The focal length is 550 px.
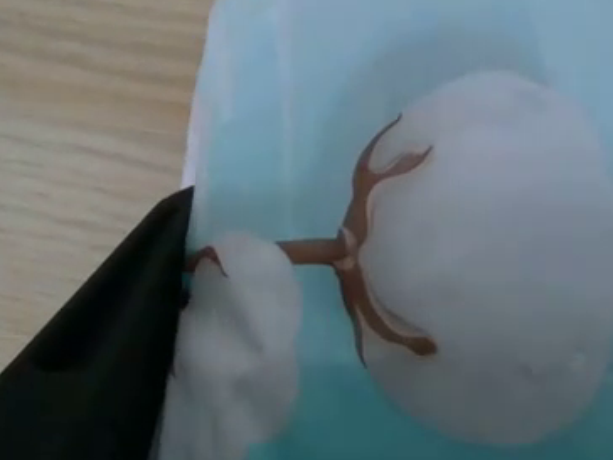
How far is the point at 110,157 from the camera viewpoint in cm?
16.1

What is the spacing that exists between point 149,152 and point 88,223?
0.025 m

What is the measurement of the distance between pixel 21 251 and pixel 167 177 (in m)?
0.044

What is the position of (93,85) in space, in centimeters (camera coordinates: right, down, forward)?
(-6.0, -4.1, 16.5)

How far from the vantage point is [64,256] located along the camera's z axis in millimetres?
158

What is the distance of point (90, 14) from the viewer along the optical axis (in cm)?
16.9

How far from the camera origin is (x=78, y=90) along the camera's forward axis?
16.6 centimetres

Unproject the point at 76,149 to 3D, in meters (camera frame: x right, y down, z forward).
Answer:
(-0.063, -0.022, 0.163)

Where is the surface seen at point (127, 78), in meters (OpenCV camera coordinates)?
(-0.050, -0.043, 0.164)

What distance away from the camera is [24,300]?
0.515 ft

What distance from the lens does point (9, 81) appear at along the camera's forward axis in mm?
169

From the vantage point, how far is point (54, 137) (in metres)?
0.164

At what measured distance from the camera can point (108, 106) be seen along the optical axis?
16.4 cm

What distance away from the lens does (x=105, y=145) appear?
16.1 cm
